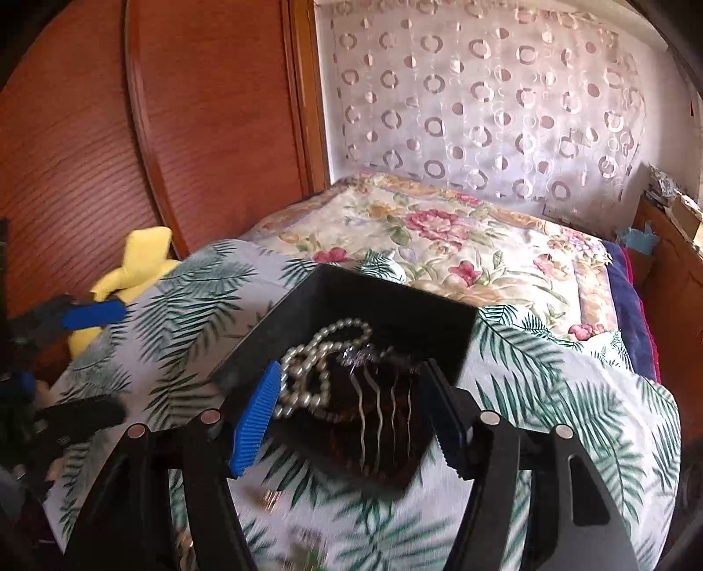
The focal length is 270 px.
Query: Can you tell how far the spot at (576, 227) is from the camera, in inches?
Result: roughly 52.4in
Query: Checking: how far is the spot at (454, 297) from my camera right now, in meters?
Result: roughly 0.637m
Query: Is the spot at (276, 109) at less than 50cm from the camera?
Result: no
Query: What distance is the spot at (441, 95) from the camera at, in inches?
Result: roughly 52.7in
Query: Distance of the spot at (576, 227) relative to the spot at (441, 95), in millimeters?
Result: roughly 1275mm
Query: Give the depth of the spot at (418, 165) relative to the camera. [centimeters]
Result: roughly 176.5cm
